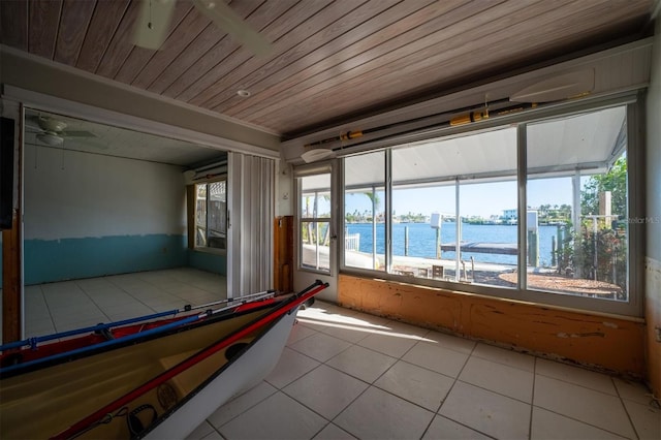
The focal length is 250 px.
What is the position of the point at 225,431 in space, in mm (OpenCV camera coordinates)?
(-600, 1209, 1414)

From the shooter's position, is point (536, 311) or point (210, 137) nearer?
point (536, 311)

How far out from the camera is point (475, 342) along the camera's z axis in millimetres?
2445

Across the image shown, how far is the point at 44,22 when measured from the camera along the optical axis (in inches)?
66.5

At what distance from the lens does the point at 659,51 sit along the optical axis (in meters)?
1.53

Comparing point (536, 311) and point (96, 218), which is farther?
point (96, 218)

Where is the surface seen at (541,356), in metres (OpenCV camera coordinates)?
(1.83, 1.19, 2.15)

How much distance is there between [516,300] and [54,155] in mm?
7853

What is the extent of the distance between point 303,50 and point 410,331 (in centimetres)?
291

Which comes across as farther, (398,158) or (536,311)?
(398,158)

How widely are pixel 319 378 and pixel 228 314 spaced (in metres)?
0.86

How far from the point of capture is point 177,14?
5.26ft

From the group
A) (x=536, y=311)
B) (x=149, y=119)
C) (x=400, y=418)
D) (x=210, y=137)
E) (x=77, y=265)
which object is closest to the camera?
(x=400, y=418)

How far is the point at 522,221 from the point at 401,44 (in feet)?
6.34

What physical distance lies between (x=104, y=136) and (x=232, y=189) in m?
2.87

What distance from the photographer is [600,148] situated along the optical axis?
83.6 inches

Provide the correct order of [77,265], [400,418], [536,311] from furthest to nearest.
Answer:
[77,265]
[536,311]
[400,418]

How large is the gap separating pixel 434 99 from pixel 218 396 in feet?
10.2

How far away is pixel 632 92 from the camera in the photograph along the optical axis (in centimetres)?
186

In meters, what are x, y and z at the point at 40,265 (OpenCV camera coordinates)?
(-5.46, 0.87, 4.66)

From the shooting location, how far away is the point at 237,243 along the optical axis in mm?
3459

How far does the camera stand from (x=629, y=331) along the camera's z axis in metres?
1.85

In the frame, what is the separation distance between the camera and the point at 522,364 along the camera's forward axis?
206cm
